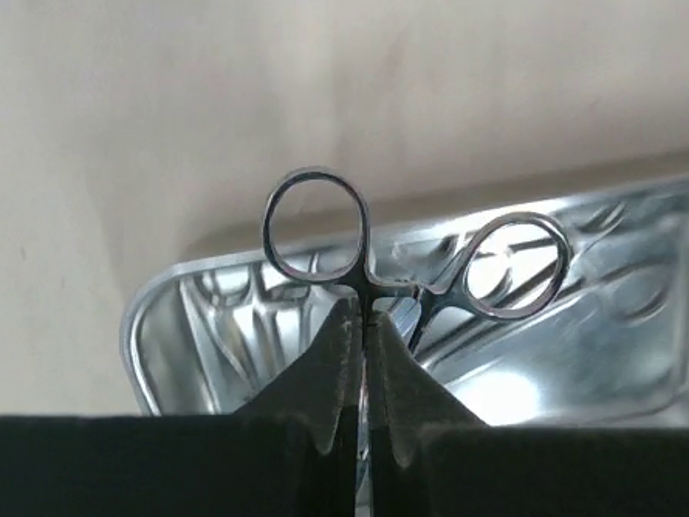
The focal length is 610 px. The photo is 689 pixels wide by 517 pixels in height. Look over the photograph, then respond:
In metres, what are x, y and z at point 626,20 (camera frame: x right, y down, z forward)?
(0.094, -0.079, 0.195)

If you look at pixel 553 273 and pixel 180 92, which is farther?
pixel 553 273

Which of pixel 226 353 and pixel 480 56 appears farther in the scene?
pixel 226 353

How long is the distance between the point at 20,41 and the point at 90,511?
0.661 feet

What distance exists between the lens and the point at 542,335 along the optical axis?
242 millimetres

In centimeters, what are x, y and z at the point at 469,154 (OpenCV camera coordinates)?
(4.4, -3.7, 21.1)

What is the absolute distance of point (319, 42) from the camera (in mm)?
195

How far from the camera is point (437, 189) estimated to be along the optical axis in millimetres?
216

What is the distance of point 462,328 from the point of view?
239mm

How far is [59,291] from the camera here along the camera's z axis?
22.8 cm

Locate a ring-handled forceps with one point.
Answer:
(315, 223)

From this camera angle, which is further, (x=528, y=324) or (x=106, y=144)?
(x=528, y=324)

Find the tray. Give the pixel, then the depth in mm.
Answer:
(668, 304), 238 mm

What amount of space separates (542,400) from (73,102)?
0.701 ft

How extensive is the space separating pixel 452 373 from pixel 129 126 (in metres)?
0.155

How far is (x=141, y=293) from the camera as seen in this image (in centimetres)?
22.6

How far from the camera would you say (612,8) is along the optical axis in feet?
0.634

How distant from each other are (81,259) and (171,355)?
0.050 metres

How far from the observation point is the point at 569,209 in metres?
0.220
